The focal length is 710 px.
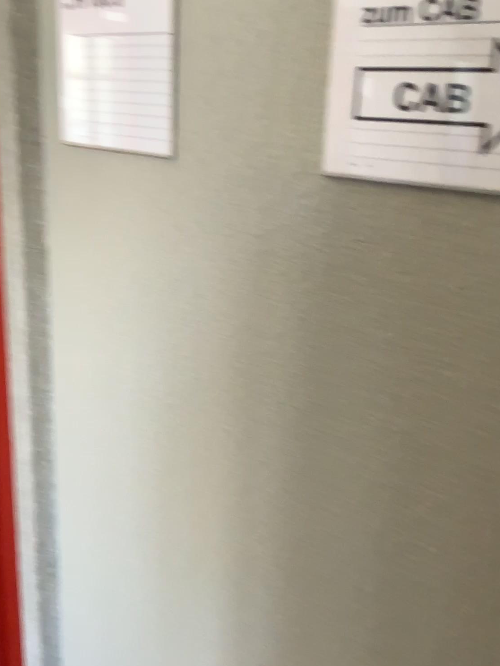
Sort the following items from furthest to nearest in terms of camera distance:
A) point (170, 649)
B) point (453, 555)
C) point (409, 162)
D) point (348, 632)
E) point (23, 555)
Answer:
point (23, 555)
point (170, 649)
point (348, 632)
point (453, 555)
point (409, 162)

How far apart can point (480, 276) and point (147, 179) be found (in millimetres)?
442

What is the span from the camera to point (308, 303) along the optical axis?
0.77 metres

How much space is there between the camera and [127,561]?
3.66 ft

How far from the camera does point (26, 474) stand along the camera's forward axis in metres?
1.19

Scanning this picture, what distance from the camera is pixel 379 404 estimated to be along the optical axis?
2.44ft

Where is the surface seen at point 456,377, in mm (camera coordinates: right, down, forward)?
(196, 42, 682)

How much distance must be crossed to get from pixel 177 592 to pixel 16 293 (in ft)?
1.64

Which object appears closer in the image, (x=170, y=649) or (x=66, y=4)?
(x=66, y=4)

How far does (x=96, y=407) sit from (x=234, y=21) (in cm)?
58

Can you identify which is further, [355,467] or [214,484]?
[214,484]

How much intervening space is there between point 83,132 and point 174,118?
174 mm

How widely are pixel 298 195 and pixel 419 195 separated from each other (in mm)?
140

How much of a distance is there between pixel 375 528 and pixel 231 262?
1.10ft

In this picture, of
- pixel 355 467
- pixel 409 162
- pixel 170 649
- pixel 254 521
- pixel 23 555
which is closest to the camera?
pixel 409 162

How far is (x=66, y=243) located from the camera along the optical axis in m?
1.02

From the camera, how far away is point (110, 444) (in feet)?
3.49

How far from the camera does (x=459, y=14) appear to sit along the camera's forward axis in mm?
599

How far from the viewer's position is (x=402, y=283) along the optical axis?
695mm

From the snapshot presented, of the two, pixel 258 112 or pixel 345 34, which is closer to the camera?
pixel 345 34

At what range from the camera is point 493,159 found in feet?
2.00

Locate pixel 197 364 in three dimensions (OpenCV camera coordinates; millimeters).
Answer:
(-66, 39, 904)

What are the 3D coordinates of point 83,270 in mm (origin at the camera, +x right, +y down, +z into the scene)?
(-237, -90, 1008)
